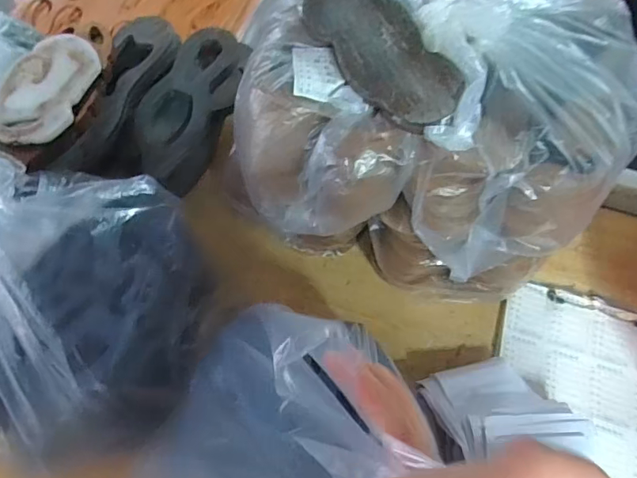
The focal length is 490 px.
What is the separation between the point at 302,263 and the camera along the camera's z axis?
2.068 feet

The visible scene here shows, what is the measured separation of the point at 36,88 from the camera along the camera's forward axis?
552mm

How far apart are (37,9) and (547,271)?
1529 millimetres

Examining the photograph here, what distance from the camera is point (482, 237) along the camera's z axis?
496mm

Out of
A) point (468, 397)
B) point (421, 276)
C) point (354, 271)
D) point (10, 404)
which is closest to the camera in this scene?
point (10, 404)

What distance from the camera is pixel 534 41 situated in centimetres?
44.3

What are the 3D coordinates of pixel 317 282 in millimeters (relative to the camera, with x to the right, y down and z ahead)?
(-1, 56, 618)

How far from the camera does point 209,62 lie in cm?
69.3

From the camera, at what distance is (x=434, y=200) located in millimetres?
471

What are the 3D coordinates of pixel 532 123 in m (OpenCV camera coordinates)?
(0.181, -0.098, 0.417)

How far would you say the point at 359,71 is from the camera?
44.8 cm

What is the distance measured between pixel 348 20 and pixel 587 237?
437mm

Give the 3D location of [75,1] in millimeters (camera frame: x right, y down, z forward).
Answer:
(-724, -706, 1432)

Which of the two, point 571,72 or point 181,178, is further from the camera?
point 181,178

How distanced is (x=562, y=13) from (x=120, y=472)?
0.619 m

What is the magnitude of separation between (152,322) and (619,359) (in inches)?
21.22

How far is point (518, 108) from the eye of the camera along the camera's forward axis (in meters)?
0.419

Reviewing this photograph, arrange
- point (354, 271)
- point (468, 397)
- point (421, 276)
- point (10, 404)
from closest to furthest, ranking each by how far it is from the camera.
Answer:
point (10, 404)
point (468, 397)
point (421, 276)
point (354, 271)

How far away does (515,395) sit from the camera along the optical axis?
1.648ft

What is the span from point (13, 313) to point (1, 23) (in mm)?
585

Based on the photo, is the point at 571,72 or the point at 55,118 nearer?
the point at 571,72

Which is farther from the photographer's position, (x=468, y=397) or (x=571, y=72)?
(x=468, y=397)

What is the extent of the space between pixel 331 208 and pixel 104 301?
0.777 ft
